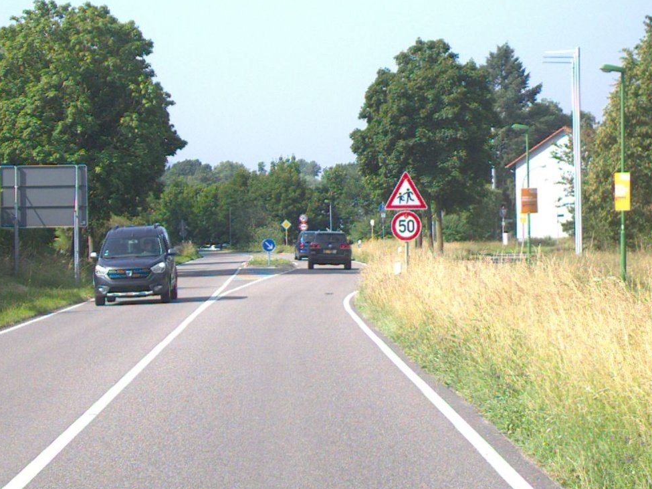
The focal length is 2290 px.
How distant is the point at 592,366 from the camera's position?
15.4 m

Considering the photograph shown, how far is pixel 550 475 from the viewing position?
14.9 metres

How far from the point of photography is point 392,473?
15.0 m

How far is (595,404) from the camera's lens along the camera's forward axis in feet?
48.9

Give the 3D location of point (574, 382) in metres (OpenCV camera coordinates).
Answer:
(1.91, 1.05, 17.67)

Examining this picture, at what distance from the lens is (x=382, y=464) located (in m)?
15.4

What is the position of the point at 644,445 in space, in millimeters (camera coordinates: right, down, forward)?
(1924, 1207, 13882)

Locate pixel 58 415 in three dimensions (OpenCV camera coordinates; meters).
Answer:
(-2.28, 1.45, 19.50)

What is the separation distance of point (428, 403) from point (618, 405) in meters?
6.22

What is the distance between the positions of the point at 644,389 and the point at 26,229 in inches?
2151

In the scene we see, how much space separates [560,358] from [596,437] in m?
3.34

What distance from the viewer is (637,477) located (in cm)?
1306

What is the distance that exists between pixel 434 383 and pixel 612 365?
9.18 meters

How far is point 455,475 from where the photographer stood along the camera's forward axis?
14686 millimetres

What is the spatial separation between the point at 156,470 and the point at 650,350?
13.5ft

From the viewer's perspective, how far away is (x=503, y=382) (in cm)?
2127

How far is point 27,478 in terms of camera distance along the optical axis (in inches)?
564
